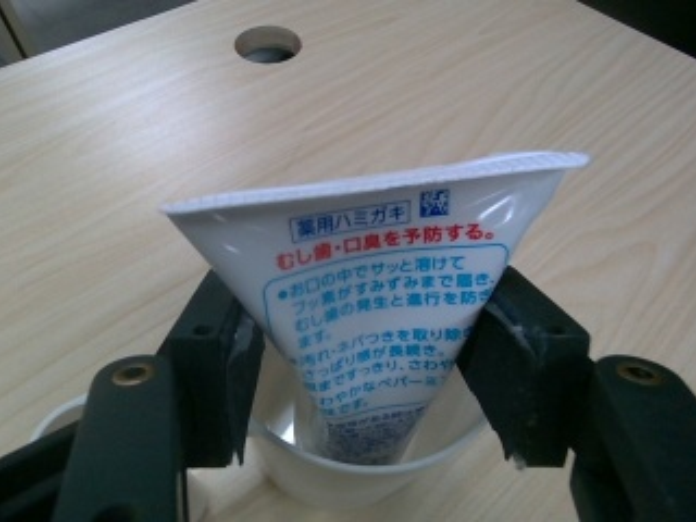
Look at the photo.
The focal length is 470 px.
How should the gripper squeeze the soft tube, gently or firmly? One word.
Gently
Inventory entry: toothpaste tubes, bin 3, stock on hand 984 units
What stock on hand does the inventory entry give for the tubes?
984 units
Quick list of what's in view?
Toothpaste tube, white cups, gripper jaws, wooden table
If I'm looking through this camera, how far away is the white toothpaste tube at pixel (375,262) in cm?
Approximately 7.3 cm.
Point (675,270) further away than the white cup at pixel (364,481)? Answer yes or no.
Yes.
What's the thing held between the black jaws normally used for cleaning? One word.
Teeth
